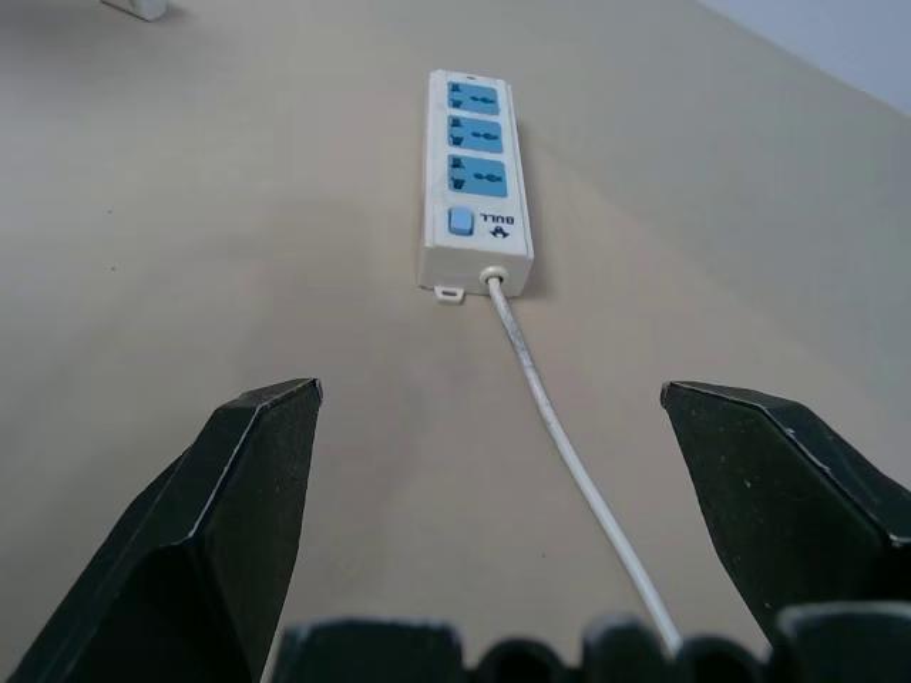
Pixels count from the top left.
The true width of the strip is sixty millimetres.
